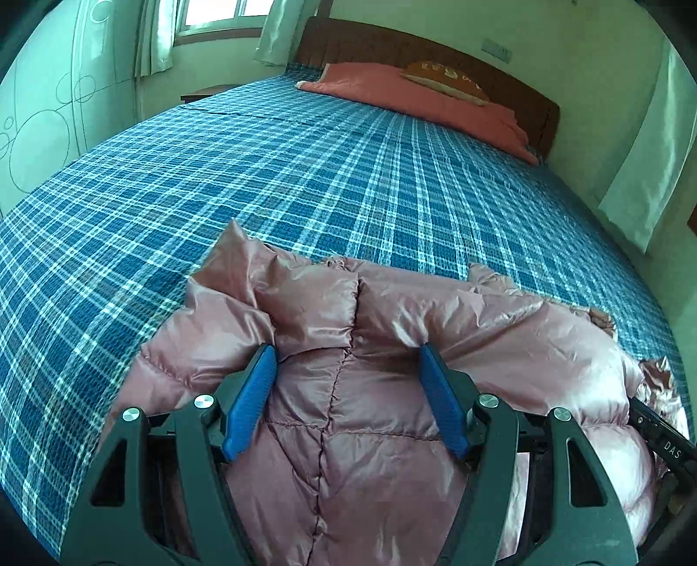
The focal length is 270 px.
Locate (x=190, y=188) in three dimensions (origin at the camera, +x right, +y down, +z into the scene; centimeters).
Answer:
(-16.4, -9.8, 23.4)

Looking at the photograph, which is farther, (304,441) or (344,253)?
(344,253)

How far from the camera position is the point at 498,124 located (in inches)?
31.12

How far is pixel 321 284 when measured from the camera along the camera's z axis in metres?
0.128

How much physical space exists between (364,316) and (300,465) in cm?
7.3

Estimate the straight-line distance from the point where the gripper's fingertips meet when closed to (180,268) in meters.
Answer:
0.130

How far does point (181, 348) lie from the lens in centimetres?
10.0

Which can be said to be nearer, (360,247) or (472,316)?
(472,316)

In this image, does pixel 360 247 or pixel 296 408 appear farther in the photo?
pixel 360 247

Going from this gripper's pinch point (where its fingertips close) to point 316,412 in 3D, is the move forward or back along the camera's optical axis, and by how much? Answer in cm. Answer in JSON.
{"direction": "back", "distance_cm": 2.8}

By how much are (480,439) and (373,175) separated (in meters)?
0.322

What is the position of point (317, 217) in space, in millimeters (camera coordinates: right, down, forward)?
(-27, -59, 236)

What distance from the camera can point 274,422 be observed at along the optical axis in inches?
3.95

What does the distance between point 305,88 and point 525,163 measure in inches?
34.17

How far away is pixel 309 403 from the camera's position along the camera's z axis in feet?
0.344

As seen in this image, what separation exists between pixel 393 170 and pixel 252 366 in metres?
0.336

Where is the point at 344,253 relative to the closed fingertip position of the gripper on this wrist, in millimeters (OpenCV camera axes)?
(-2, -58, 79)

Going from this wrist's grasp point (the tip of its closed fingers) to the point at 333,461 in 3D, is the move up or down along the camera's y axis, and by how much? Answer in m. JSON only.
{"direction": "down", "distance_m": 0.036}

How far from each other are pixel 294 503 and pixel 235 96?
0.835 meters

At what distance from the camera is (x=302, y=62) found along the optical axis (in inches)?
39.72

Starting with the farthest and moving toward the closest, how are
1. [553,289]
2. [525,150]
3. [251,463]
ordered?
[525,150] → [553,289] → [251,463]

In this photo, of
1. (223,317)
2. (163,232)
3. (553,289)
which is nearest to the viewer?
(223,317)

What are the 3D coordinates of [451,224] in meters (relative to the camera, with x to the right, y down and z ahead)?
(0.114, -0.065, 0.276)

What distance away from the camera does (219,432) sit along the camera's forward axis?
62 mm

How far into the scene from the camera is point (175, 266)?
0.537ft

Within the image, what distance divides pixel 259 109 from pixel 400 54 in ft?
3.094

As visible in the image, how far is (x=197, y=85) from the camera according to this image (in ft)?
3.754
